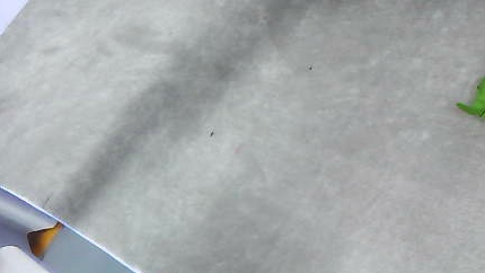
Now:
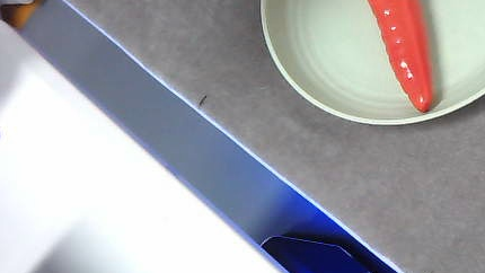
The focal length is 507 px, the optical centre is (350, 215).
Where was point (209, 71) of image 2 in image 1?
[177, 258]
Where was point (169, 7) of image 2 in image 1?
[145, 213]
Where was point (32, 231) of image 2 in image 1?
out of view
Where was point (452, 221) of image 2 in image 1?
out of view
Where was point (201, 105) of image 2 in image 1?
out of view
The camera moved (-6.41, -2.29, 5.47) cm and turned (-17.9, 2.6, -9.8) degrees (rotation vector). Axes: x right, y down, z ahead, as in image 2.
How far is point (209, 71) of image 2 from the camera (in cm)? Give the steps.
In image 1: (177, 258)
Lens distortion: small
With the camera's turn undone = (177, 258) rotated by (17.9, -2.6, 9.8) degrees = (154, 63)
Disparity in x = 154 − 209 = -55 px
Pixels from centre = 154 − 350 = -196 px
Depth = (focal length × move right − pixels from centre × move ahead) / disparity = (507 × (-6.41) − (-196) × 5.47) / (-55) = (-3249.87 − (-1072.12)) / (-55) = -2177.75 / (-55) = 39.6 cm
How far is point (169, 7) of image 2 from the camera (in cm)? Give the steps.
In image 1: (145, 213)
Lens distortion: small
With the camera's turn undone = (145, 213) rotated by (17.9, -2.6, 9.8) degrees = (121, 7)
Disparity in x = 121 − 169 = -48 px
Pixels from centre = 121 − 350 = -229 px
Depth = (focal length × move right − pixels from centre × move ahead) / disparity = (507 × (-6.41) − (-229) × 5.47) / (-48) = (-3249.87 − (-1252.63)) / (-48) = -1997.24 / (-48) = 41.6 cm
